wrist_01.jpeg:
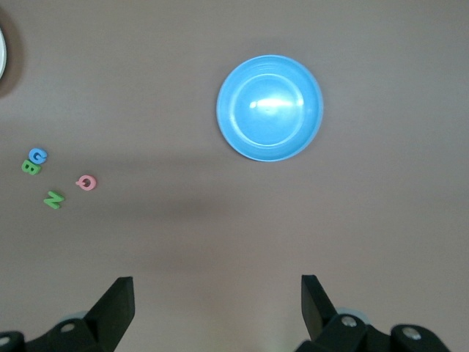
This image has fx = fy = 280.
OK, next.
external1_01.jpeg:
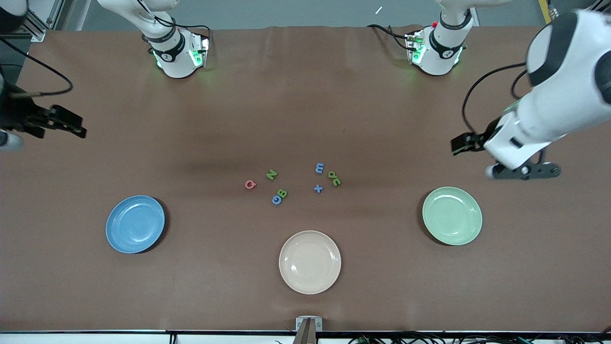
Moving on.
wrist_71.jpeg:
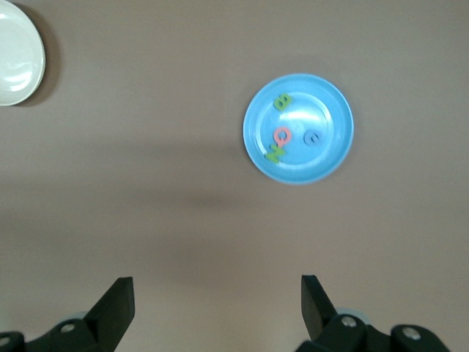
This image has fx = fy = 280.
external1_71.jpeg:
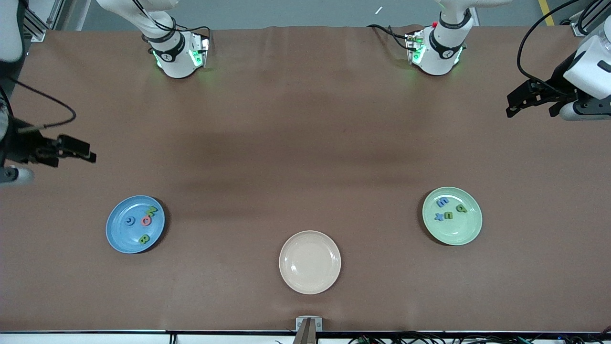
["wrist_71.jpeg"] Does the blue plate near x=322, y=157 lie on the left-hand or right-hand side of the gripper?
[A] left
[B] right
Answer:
B
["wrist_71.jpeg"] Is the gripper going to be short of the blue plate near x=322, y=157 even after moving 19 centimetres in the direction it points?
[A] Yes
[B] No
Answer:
A
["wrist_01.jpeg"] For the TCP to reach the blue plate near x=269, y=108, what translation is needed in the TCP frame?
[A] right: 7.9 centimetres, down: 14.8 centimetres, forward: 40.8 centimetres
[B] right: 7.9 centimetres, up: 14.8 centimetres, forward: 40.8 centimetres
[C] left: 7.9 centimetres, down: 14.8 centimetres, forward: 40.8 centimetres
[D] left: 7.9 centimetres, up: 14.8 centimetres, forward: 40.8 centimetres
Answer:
B
